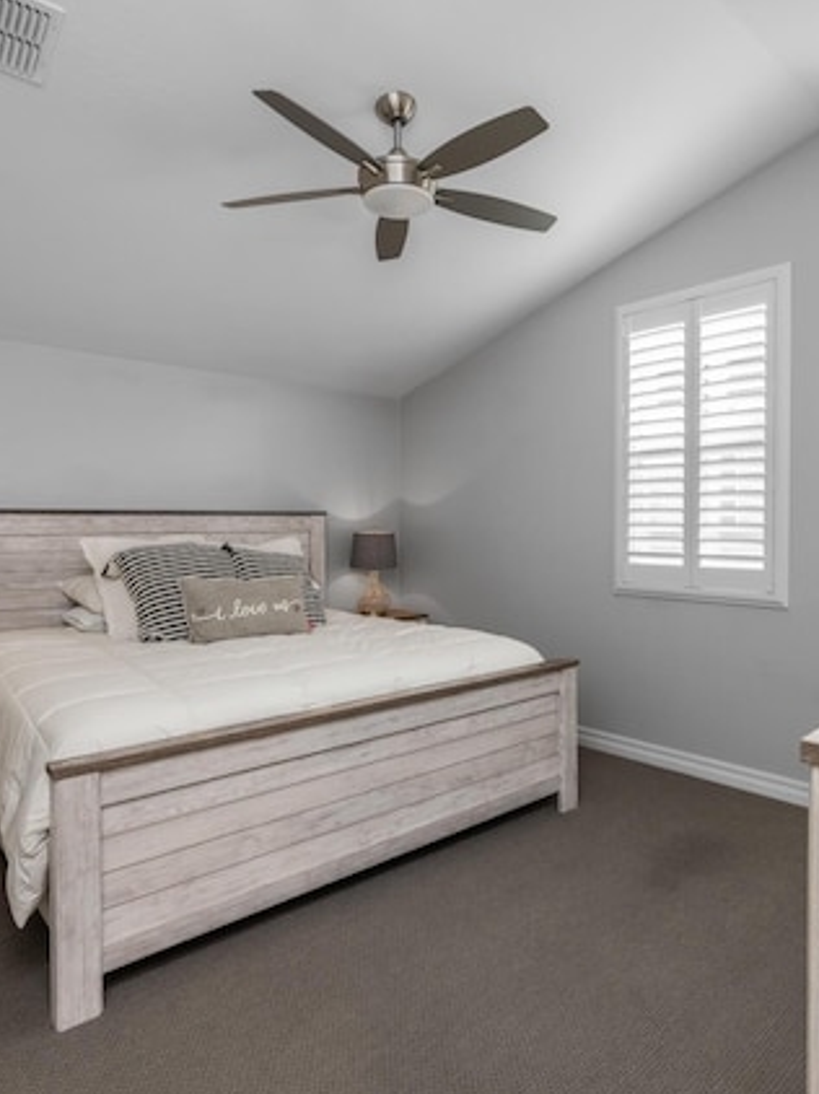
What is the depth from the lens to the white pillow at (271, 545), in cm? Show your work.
Edge pixels: (232, 543), (306, 550)
Real size across the line of sight ≈ 41.5 cm
Size in pixels = √((306 - 232)² + (550 - 543)²) = 74 px
Focal length ≈ 760 px
Depth = focal length × real size / size in pixels = 760 × 41.5 / 74 = 426.2 cm
